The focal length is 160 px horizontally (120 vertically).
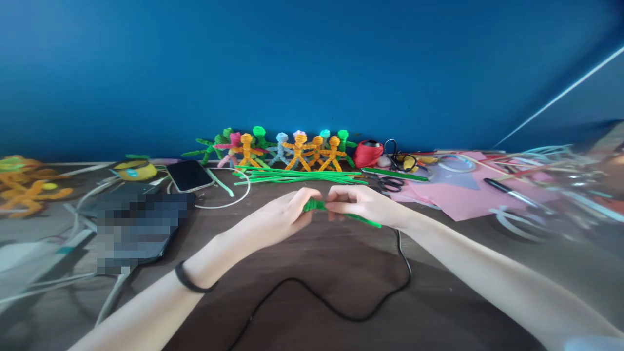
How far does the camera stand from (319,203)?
0.221 metres

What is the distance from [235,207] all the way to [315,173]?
0.679 feet

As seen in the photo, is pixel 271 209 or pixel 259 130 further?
pixel 259 130

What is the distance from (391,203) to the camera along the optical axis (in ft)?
0.639

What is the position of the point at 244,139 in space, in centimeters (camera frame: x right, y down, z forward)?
(-14.1, -11.6, 35.7)

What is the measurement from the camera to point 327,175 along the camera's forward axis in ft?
1.287

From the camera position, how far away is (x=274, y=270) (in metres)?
0.223

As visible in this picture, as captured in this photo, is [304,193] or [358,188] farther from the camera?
[358,188]

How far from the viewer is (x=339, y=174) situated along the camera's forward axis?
0.403m

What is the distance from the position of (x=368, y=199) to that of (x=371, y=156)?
242mm

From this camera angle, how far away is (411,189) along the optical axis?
374mm

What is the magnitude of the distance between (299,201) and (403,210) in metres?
0.126

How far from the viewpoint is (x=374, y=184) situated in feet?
1.260

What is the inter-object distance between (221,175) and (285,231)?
0.987ft

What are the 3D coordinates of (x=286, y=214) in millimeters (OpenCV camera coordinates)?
(-24, 59, 185)

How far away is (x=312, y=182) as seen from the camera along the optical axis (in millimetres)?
385

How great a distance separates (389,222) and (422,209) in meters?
0.201

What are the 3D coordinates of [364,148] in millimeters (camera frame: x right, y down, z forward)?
(147, -96, 391)

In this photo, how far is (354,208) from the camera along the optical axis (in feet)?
0.655

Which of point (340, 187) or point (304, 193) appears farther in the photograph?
point (340, 187)

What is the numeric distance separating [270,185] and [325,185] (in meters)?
0.133
